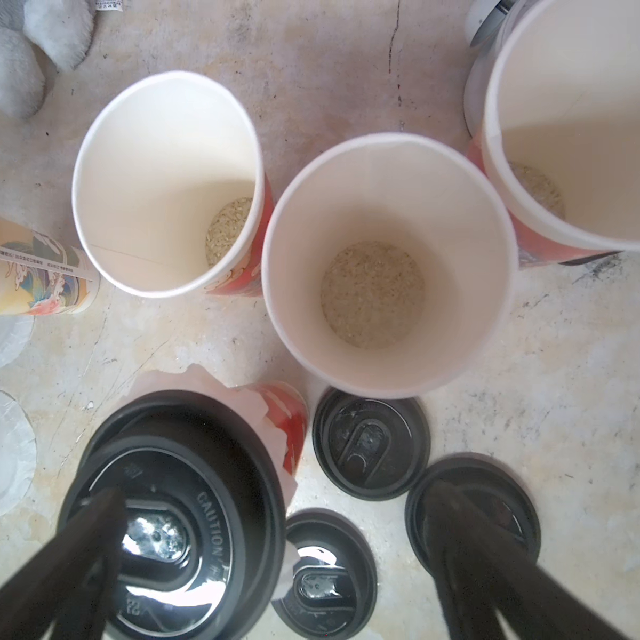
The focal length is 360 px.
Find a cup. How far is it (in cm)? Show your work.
Position in the image: (444, 196)
Edge pixels: (284, 193), (492, 335)
Apparent size = √((492 − 284)² + (335 − 193)²) = 252 px
Actual size ≈ 8.6 cm
Depth = focal length × actual size ÷ apparent size = 360 × 8.6 ÷ 252 = 12.3 cm
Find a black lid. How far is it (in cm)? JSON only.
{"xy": [372, 436], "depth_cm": 27.1}
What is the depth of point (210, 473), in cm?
12.1
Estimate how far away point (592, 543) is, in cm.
25.0
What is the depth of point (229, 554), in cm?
11.8
